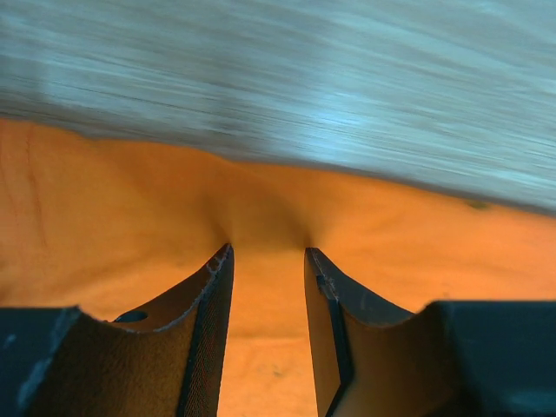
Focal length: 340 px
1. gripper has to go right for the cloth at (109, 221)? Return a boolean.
false
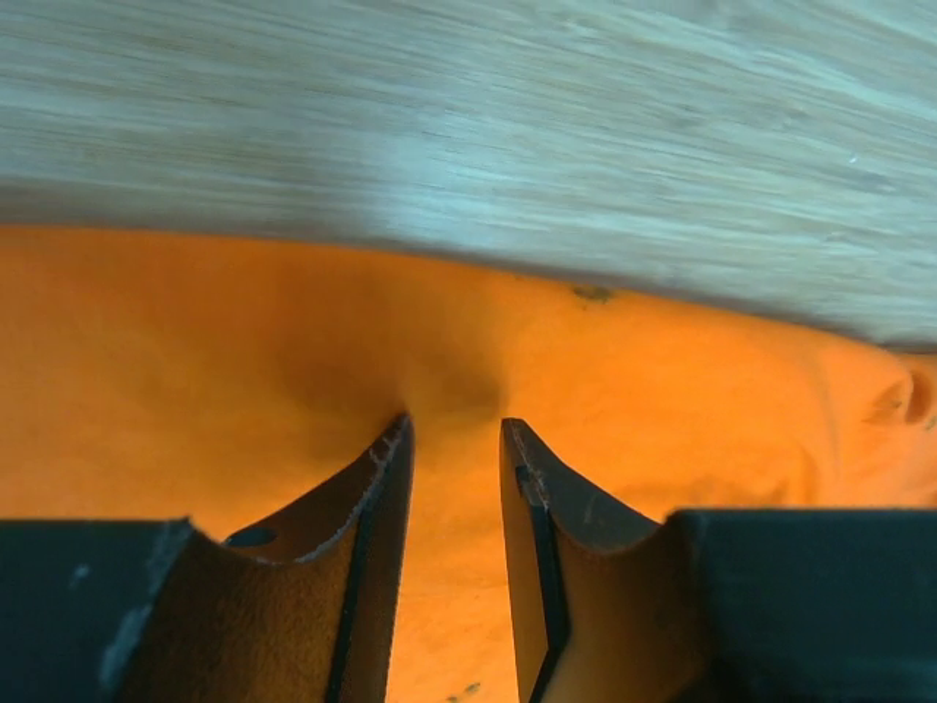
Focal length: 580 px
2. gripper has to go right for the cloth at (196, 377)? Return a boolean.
false
